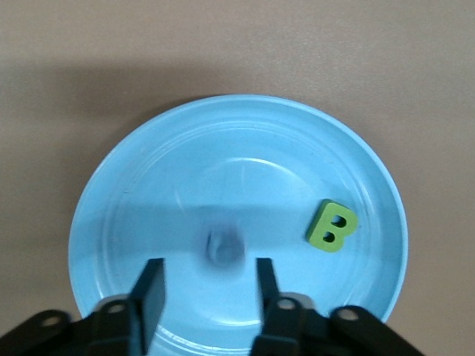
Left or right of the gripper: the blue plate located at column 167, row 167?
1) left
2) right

1

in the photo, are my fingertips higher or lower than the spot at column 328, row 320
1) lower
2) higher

2

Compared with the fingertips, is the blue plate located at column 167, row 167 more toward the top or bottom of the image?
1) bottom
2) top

2

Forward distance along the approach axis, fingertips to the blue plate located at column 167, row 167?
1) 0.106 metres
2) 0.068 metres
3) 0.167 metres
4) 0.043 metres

4

